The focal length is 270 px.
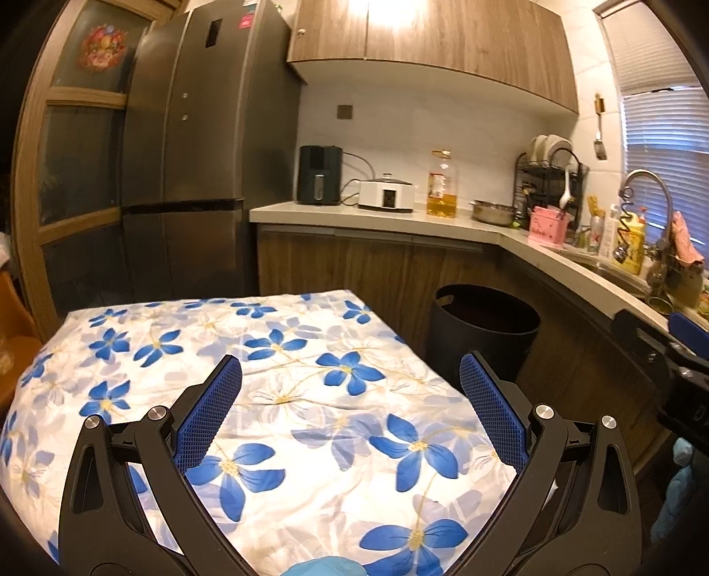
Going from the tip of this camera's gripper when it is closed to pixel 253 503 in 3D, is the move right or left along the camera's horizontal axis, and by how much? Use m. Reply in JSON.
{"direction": "left", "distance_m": 0.091}

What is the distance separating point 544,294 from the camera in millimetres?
620

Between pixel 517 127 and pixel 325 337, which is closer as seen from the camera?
pixel 325 337

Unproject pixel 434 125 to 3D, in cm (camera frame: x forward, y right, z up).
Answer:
(129.2, 46.6, 88.4)

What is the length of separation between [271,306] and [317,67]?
1.197 metres

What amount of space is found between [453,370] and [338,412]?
0.750ft

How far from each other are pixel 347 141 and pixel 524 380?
141.2 cm

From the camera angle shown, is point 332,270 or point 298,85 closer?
point 332,270

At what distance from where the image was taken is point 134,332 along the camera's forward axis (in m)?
0.381

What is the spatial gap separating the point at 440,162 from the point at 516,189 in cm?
57.3

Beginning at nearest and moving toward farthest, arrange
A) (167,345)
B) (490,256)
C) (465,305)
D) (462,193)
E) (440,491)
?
(440,491)
(167,345)
(465,305)
(490,256)
(462,193)

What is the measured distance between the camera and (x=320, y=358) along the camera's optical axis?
0.401 m

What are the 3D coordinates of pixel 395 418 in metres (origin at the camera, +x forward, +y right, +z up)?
(0.299, 0.054, -0.167)

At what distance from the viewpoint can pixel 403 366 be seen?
0.414 meters

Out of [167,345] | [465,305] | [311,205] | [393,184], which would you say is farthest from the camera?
[311,205]

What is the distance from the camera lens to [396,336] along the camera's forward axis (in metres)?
0.509

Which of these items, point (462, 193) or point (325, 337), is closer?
point (325, 337)

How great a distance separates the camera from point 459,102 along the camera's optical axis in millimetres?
1217

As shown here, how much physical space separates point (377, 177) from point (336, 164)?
0.919 ft

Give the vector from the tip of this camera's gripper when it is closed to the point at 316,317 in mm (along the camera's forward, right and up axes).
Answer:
(431, -73, -39)

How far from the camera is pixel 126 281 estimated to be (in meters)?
1.052

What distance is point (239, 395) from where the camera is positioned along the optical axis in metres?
0.303

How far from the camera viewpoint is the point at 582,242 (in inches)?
37.16

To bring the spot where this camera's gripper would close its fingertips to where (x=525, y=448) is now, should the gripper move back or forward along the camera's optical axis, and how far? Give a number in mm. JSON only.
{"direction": "back", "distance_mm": 76}

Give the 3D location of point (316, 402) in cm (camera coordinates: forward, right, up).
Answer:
(31.2, -4.4, -15.1)

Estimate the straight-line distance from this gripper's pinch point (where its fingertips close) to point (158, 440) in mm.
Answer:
96

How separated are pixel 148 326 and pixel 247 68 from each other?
90.4 cm
